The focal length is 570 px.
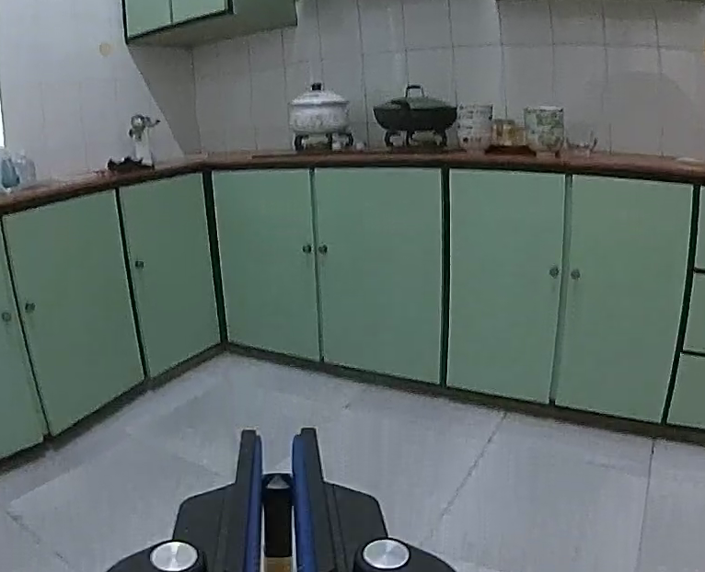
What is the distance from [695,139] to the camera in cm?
169.1

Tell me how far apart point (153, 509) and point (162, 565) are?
4.628 feet

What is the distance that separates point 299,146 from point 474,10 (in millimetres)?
874

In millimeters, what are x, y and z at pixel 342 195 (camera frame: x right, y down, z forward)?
(-29, -294, 1829)

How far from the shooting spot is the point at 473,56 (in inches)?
79.26

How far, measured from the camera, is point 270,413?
5.893ft

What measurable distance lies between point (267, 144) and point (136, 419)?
1.425 m

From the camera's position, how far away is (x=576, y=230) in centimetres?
148.8

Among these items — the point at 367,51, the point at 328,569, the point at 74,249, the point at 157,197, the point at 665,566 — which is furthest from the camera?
the point at 367,51

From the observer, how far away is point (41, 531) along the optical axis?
1.165 metres

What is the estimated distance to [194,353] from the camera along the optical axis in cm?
214.1

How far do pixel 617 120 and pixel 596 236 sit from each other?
25.47 inches

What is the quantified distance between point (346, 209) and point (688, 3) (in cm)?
146.8

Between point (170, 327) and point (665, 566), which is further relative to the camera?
point (170, 327)

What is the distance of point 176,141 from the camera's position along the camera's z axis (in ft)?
8.544

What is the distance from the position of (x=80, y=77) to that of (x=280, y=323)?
4.408 feet

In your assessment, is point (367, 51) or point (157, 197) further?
point (367, 51)

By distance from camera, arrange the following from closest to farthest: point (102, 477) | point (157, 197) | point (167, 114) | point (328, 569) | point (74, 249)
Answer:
point (328, 569) → point (102, 477) → point (74, 249) → point (157, 197) → point (167, 114)

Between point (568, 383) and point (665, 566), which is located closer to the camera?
point (665, 566)

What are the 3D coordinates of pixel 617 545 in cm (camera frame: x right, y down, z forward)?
(62.9, 58.3, 110.3)

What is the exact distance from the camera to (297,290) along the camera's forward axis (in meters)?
2.029

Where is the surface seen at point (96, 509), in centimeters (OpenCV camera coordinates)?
(-65.0, 58.4, 127.3)

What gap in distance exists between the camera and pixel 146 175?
72.05 inches
